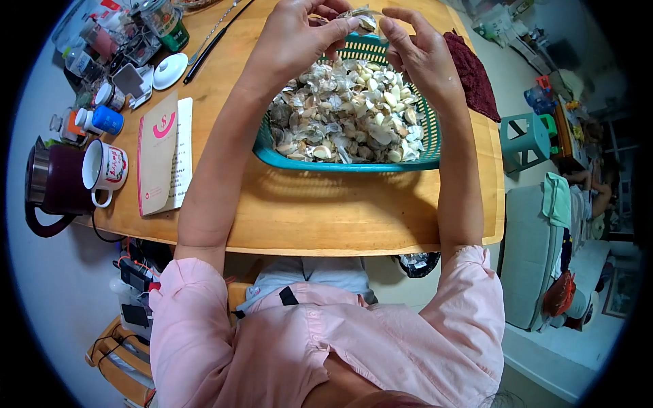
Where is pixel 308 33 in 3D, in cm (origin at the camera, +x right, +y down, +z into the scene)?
(-1.5, -13.5, 13.1)

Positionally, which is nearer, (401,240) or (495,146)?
(401,240)

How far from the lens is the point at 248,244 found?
0.314 metres

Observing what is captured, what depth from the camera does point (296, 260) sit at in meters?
0.535

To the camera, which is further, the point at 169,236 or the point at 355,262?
the point at 355,262

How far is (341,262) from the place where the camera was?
0.486 metres

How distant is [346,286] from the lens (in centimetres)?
48.4

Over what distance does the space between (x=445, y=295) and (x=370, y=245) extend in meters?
0.147

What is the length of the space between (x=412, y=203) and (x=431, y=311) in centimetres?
18.4

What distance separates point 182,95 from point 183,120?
0.208ft

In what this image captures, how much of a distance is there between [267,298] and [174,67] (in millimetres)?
546

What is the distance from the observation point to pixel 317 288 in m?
0.443

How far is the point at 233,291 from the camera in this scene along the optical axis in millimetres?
590

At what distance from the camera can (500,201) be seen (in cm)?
37.2

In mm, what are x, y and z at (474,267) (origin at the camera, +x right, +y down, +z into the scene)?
(205, 97, 229)

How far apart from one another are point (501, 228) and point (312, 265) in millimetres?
477

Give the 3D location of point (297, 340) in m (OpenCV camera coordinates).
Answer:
(-0.043, 0.197, 0.240)

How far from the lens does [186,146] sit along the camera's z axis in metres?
0.294

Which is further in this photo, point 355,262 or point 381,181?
point 355,262

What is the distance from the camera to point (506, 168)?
1.170m

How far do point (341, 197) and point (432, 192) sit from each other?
169 millimetres
